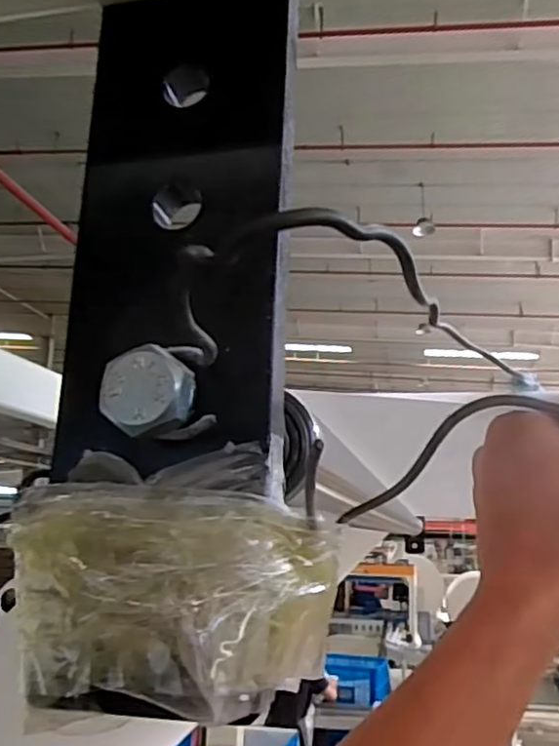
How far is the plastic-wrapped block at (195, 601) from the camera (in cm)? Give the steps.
Opposite edges: (13, 581), (338, 581)
Real span ≈ 9.5 cm
Span in pixels = 338 - 13 = 325 px
Focal length ≈ 660 px
Distance from the camera = focal length × real span / span in pixels = 660 × 9.5 / 325 = 19.3 cm
